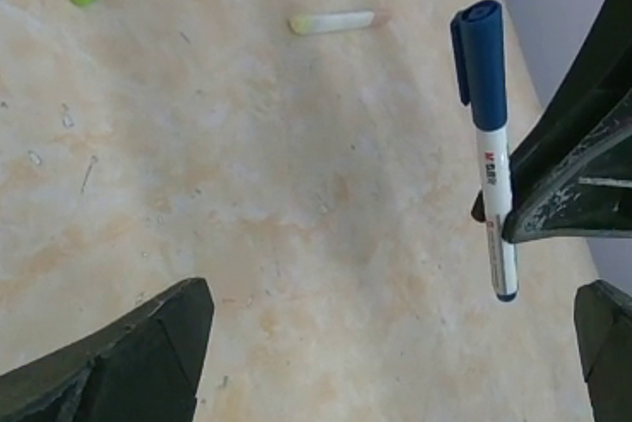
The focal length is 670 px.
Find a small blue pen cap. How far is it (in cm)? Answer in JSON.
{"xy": [478, 26], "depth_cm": 18.1}
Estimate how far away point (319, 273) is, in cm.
37.3
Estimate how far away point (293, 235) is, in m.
0.365
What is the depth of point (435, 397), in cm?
42.6
